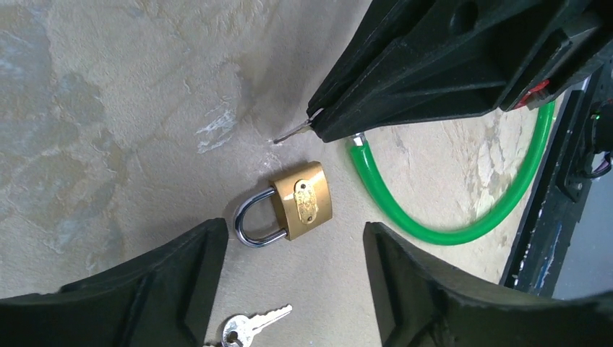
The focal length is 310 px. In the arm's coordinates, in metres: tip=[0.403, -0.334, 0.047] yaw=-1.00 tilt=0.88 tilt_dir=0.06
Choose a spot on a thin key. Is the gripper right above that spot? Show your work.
Thin key: pixel (293, 133)
Spot straight below the gripper: (268, 213)
Gap right in the image ~ 0.013 m
Gap up in the image ~ 0.044 m
Image right, in the arm's axes = (cos(yaw), sin(yaw)) = (cos(-1.00), sin(-1.00)) = (0.540, -0.841)
Image up, in the arm's axes = (-sin(yaw), cos(yaw)) = (0.841, 0.540)
Move = gap right * image right + gap up * image up = 0.013 * (0.540, -0.841) + 0.044 * (0.841, 0.540) = (0.044, 0.013) m
Goal = tip + move = (0.403, -0.334) + (0.044, 0.013) = (0.447, -0.321) m
Distance to move = sqrt(0.044**2 + 0.013**2) = 0.046 m
Lined up (within 0.02 m)? 0.046 >= 0.02, so no
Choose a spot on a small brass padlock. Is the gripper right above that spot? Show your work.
Small brass padlock: pixel (301, 210)
Spot straight below the gripper: (268, 213)
Gap right in the image ~ 0.015 m
Gap up in the image ~ 0.002 m
Image right, in the arm's axes = (cos(yaw), sin(yaw)) = (cos(-1.00), sin(-1.00)) = (0.540, -0.841)
Image up, in the arm's axes = (-sin(yaw), cos(yaw)) = (0.841, 0.540)
Move = gap right * image right + gap up * image up = 0.015 * (0.540, -0.841) + 0.002 * (0.841, 0.540) = (0.010, -0.012) m
Goal = tip + move = (0.403, -0.334) + (0.010, -0.012) = (0.413, -0.346) m
Distance to move = sqrt(0.010**2 + (-0.012)**2) = 0.016 m
Lined up (within 0.02 m)? 0.016 < 0.02, so yes
